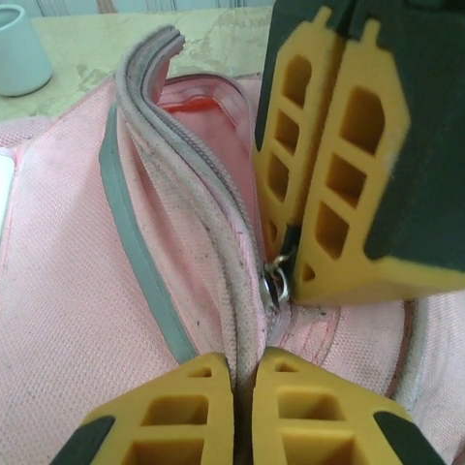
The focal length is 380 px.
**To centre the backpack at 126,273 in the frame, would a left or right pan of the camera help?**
left

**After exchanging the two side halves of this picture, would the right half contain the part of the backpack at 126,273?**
yes

